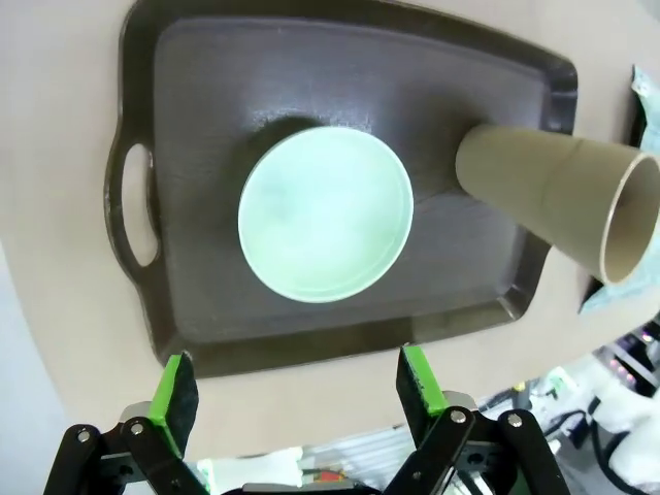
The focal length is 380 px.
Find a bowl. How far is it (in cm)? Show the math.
Position in the image: (325, 215)
Edge pixels: (238, 214), (413, 214)
Size in the image = 413 - 238 = 175 px
Real size ≈ 11.4 cm
Depth = focal length * real size / size in the image = 380 * 11.4 / 175 = 24.8 cm
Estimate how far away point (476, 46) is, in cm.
26.6
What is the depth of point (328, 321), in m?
0.333
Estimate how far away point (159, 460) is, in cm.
7.9
